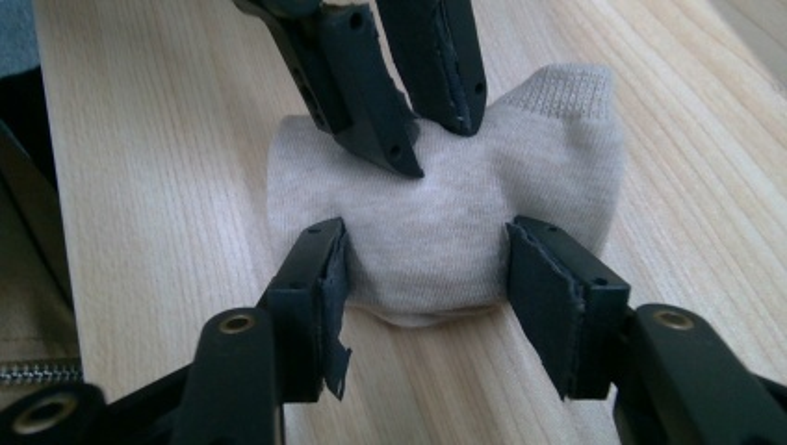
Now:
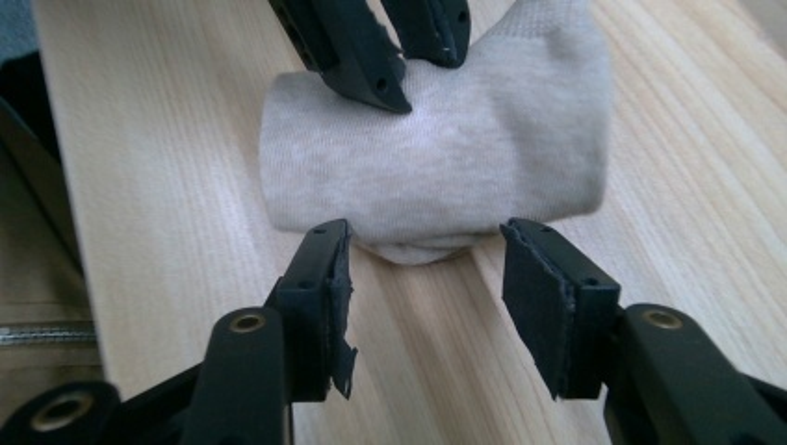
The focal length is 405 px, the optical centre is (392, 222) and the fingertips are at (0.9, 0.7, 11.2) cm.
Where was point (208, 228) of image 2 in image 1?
[209, 268]
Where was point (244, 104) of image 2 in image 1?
[252, 137]
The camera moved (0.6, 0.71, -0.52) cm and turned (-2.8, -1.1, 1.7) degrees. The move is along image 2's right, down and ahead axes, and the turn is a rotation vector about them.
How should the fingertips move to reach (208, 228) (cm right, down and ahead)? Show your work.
Same point in image 1: (209, 268)
Lens distortion: small
With the camera's turn undone = (209, 268) rotated by (2.8, 1.1, -1.7) degrees = (220, 253)
Parallax in y = 253 − 228 = 25 px
Pixels from centre = 253 − 222 = 31 px
Depth = (focal length × move down − pixels from centre × move ahead) ÷ parallax = (405 × 0.71 − 31 × (-0.52)) ÷ 25 = (287.55 − (-16.12)) ÷ 25 = 303.67 ÷ 25 = 12.1 cm
Right of the camera = (x − centre x) × depth ÷ focal length = (208 − 392) × 12.1 ÷ 405 = -5.5 cm
Down from the camera = (y − centre y) × depth ÷ focal length = (228 − 222) × 12.1 ÷ 405 = 0.2 cm
From the fingertips = (right, down, depth) − fingertips = (-5.5, 0.2, 12.1) − (0.9, 0.7, 11.2) = (-6.4, -0.5, 0.9) cm
Between the fingers? no
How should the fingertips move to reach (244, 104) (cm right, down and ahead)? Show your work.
Same point in image 1: (252, 137)
Lens distortion: small
With the camera's turn undone = (252, 137) rotated by (2.8, 1.1, -1.7) degrees = (256, 121)
Parallax in y = 121 − 104 = 17 px
Pixels from centre = 121 − 222 = -101 px
Depth = (focal length × move down − pixels from centre × move ahead) ÷ parallax = (405 × 0.71 − (-101) × (-0.52)) ÷ 17 = (287.55 − 52.52) ÷ 17 = 235.03 ÷ 17 = 13.8 cm
Right of the camera = (x − centre x) × depth ÷ focal length = (244 − 392) × 13.8 ÷ 405 = -5.0 cm
Down from the camera = (y − centre y) × depth ÷ focal length = (104 − 222) × 13.8 ÷ 405 = -4.0 cm
From the fingertips = (right, down, depth) − fingertips = (-5.0, -4.0, 13.8) − (0.9, 0.7, 11.2) = (-5.9, -4.7, 2.6) cm
Between the fingers? no
